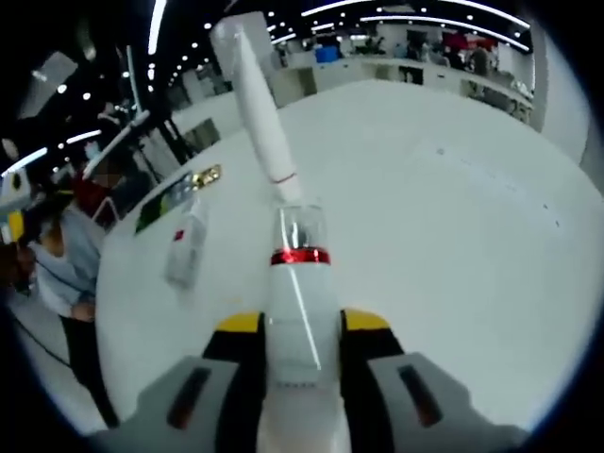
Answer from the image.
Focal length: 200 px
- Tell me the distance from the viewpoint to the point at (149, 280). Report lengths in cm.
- Approximately 19.8 cm
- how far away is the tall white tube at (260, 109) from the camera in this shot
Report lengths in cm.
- Approximately 14.4 cm
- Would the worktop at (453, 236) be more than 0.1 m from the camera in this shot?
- Yes
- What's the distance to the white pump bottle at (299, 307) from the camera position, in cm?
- Approximately 9.8 cm
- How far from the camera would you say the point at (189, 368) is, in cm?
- Approximately 4.8 cm
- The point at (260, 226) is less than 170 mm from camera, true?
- No
